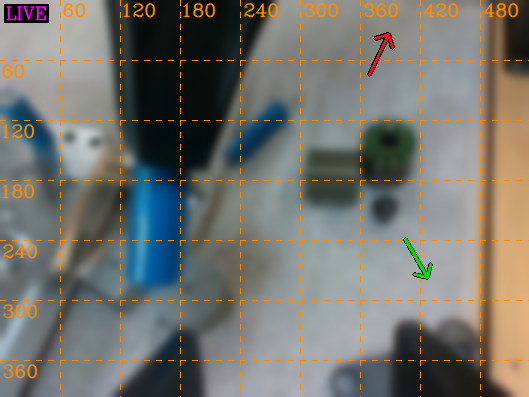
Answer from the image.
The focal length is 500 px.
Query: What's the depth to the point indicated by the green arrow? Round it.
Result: 36 centimetres.
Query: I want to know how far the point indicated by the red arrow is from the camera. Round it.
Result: 48 centimetres.
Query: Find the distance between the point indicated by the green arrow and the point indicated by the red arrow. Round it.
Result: 24 centimetres.
